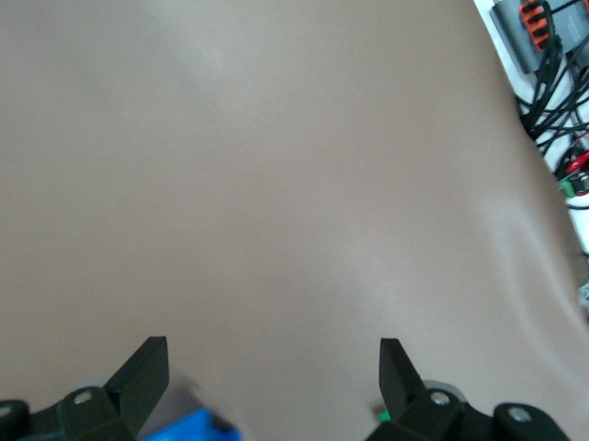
How far apart are the spot at pixel (425, 255) and the spot at pixel (438, 69) in real space, point to point? Round it.

About 22 centimetres, straight-line.

What's the depth to the spot at pixel (425, 255)? Round it.

It's about 46 centimetres away.

Where along the depth axis is the spot at pixel (470, 265), counting from the camera? Round it.

Somewhere near 46 centimetres.

